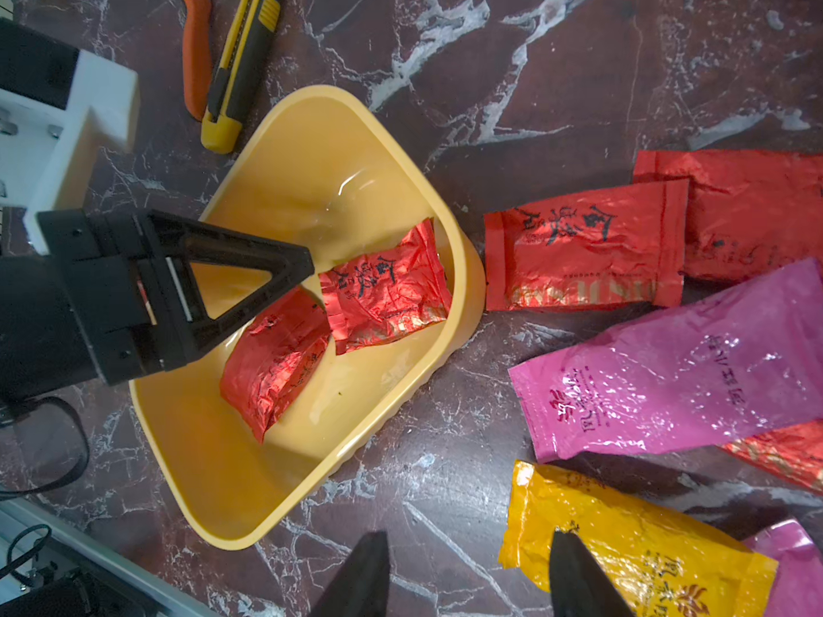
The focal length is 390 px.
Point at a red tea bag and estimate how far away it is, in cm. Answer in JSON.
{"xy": [581, 251], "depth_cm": 19.3}
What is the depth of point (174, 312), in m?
0.173
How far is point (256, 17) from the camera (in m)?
0.288
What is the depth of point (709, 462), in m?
0.195
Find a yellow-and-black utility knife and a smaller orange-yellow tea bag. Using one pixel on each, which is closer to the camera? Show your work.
Yellow-and-black utility knife: pixel (237, 74), depth ≈ 29.6 cm
Smaller orange-yellow tea bag: pixel (692, 581), depth ≈ 16.8 cm
Depths: 16.8 < 29.6
Closer: smaller orange-yellow tea bag
